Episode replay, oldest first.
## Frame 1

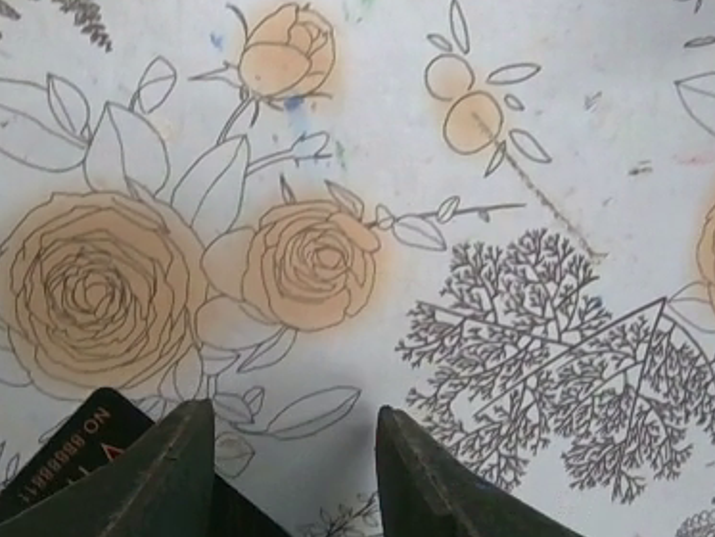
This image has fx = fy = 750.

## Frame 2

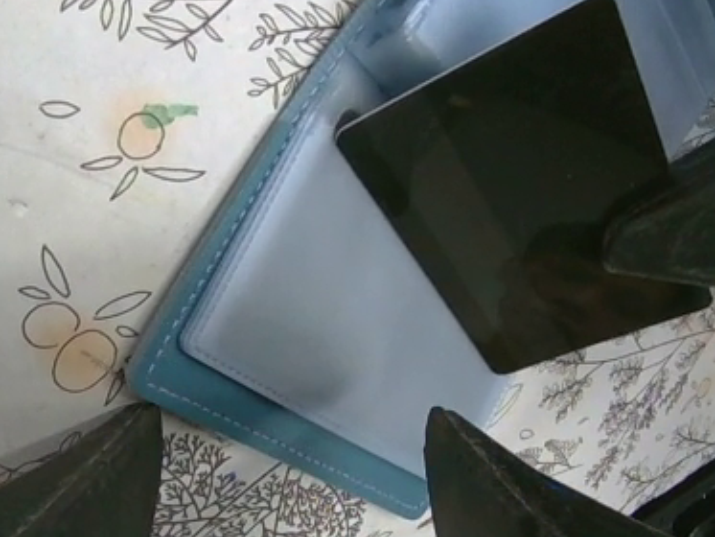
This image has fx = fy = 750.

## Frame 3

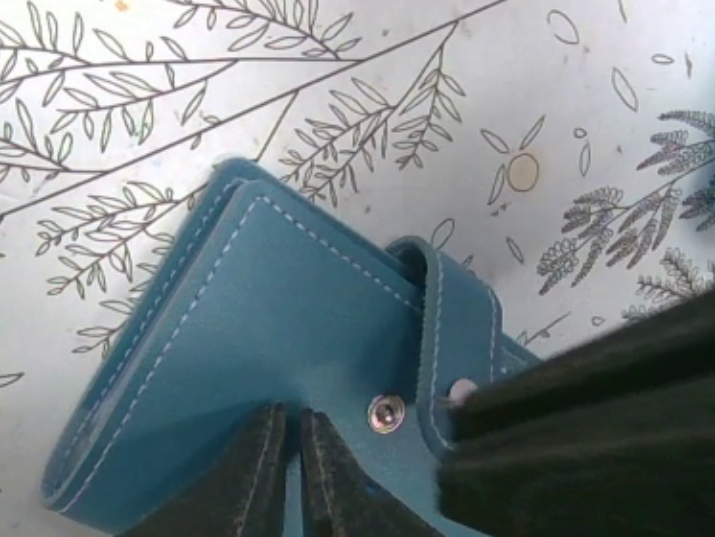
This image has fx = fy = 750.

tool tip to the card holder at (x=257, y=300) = 3 cm.
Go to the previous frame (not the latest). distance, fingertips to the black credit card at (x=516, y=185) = 7 cm.
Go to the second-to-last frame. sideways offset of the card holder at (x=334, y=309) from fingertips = Right 1 cm.
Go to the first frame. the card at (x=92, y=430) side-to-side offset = Left 4 cm.
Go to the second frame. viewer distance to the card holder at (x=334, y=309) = 15 cm.
